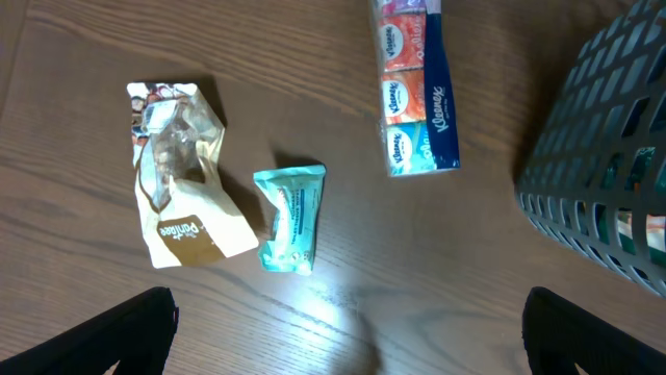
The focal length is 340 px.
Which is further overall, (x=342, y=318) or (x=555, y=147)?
(x=342, y=318)

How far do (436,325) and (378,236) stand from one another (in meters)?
0.128

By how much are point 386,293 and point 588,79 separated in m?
0.299

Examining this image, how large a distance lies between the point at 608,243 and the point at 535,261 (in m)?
0.211

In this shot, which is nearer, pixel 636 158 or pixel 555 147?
pixel 636 158

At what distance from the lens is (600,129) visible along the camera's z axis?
236mm

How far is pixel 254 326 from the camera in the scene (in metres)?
0.425

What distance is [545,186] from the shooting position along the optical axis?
0.299m

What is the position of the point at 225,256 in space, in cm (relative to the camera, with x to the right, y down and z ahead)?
(-12.9, 8.1, 39.6)

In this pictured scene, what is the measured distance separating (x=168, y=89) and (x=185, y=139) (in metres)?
0.069

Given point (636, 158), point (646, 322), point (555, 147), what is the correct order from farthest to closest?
point (646, 322) > point (555, 147) > point (636, 158)

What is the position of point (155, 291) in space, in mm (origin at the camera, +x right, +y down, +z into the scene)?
(-48, 28, 90)

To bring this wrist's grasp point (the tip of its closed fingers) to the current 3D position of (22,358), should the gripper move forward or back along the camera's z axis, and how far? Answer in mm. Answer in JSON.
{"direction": "back", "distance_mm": 37}

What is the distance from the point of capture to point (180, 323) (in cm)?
43.3

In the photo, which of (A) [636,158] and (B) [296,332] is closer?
(A) [636,158]

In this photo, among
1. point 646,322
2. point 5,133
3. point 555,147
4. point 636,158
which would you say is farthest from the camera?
point 5,133

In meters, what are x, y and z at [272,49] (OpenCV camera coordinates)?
(-0.077, -0.168, 0.410)

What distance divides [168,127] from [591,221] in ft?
1.338

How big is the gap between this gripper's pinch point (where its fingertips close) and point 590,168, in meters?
0.230

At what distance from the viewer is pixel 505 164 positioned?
0.394 metres

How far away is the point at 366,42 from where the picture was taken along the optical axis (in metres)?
0.401

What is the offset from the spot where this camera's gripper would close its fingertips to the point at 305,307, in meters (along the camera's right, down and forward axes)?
(-0.036, 0.115, 0.324)

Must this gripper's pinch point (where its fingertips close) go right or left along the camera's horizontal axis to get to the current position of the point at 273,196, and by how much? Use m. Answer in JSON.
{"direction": "left", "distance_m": 0.065}

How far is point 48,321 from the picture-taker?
17.66 inches

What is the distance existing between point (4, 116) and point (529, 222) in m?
0.679

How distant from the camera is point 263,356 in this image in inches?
16.77

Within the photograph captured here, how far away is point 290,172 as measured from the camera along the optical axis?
1.248 ft
